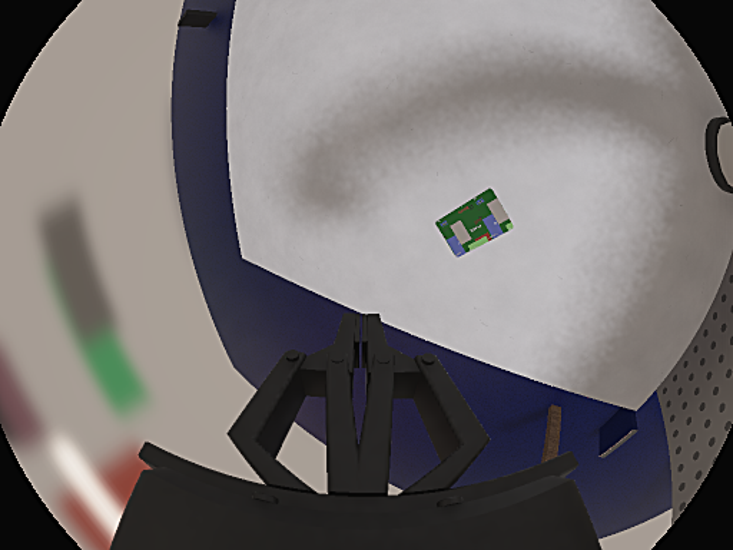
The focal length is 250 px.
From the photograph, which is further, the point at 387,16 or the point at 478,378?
the point at 478,378

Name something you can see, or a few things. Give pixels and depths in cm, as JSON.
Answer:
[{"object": "card", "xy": [474, 224], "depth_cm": 27.2}]

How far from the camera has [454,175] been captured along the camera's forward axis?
262mm

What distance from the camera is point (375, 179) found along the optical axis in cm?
32.3

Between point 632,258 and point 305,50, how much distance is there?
1.808 feet

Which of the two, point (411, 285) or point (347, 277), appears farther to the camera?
point (347, 277)

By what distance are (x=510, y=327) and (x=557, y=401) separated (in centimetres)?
140.5

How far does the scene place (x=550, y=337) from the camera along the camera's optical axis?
0.857ft

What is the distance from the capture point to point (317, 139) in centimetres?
34.6

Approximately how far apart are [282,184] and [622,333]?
60.5cm

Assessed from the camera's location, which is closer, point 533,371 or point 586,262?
point 586,262

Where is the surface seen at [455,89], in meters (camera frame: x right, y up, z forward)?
(0.102, 0.212, 0.212)

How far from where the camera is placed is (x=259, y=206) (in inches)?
19.68

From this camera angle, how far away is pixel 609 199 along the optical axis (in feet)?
0.536

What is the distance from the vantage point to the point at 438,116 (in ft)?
0.786

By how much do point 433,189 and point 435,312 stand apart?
17.8 centimetres

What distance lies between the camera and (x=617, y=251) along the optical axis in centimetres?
17.4

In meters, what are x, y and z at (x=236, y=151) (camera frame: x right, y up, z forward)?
(-0.307, 0.293, 0.476)
